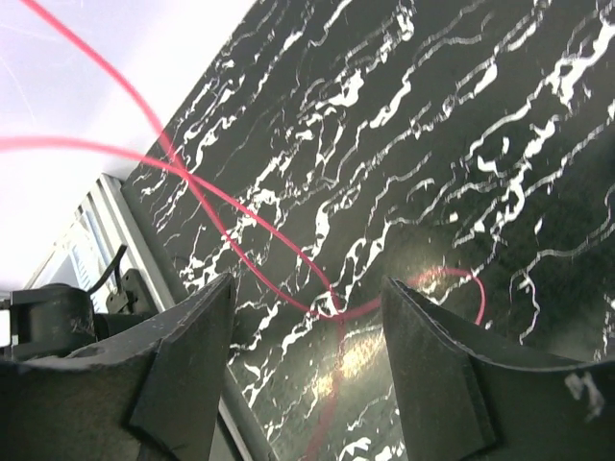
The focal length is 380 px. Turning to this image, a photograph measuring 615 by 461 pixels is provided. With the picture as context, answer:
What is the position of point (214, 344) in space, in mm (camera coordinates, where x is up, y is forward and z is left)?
(-34, 115, 30)

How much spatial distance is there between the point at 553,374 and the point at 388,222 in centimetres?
29.0

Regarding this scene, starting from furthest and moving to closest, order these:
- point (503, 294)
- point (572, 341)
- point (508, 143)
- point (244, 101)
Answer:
point (244, 101) > point (508, 143) > point (503, 294) > point (572, 341)

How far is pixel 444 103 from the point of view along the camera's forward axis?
32.7cm

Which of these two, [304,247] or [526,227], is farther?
[304,247]

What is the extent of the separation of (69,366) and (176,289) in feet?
1.39

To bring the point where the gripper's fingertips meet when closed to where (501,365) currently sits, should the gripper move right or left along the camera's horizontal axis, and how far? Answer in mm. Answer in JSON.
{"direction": "right", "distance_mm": 32}

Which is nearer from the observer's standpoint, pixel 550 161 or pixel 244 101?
pixel 550 161

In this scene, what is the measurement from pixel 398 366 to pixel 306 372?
238 mm

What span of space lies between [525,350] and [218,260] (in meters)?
0.38

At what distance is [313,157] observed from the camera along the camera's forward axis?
390mm

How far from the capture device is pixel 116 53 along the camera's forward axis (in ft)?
1.69

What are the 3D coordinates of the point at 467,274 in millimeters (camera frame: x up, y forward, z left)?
(-30, 285, -119)

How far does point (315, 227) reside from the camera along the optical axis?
0.37m

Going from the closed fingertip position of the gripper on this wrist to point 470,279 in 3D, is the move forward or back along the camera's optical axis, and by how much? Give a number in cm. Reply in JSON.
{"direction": "forward", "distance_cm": 13.4}

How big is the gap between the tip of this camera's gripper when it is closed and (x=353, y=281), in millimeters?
191

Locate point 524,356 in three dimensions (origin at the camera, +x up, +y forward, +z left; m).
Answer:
(-0.023, 0.070, -0.040)

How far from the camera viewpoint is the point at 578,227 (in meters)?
0.25

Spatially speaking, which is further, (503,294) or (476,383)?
(503,294)

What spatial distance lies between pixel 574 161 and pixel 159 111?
1.749 feet

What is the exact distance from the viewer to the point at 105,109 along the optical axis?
0.56m

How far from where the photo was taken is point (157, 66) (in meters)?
0.56

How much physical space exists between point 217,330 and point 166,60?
55.9 cm

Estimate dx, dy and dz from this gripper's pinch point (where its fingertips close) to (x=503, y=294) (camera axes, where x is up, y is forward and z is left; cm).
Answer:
(-2.4, 12.0, -14.0)

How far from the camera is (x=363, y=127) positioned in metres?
0.37

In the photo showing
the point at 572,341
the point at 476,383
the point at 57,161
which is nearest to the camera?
the point at 476,383

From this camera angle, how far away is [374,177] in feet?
1.14
